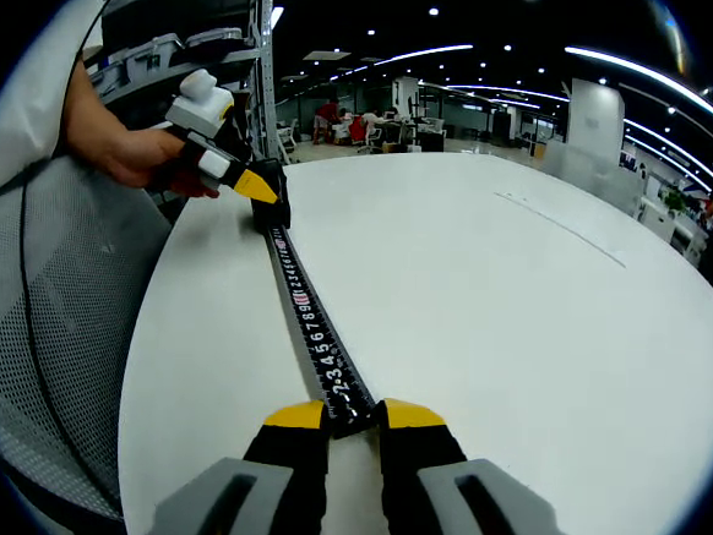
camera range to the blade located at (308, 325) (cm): 16
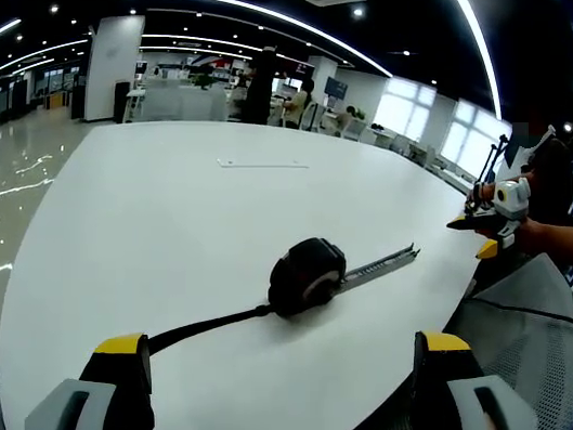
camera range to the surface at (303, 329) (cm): 24
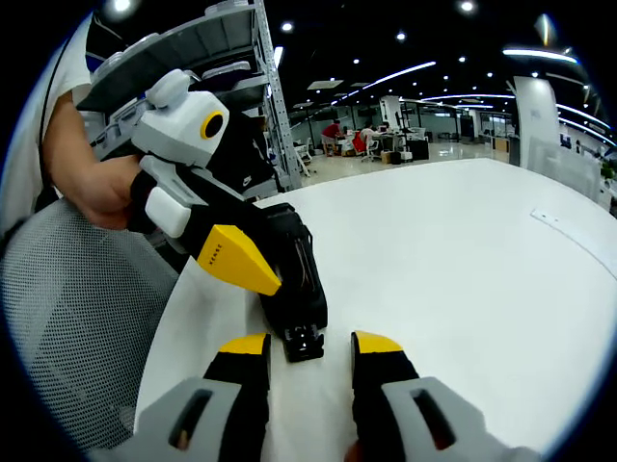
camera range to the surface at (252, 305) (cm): 18
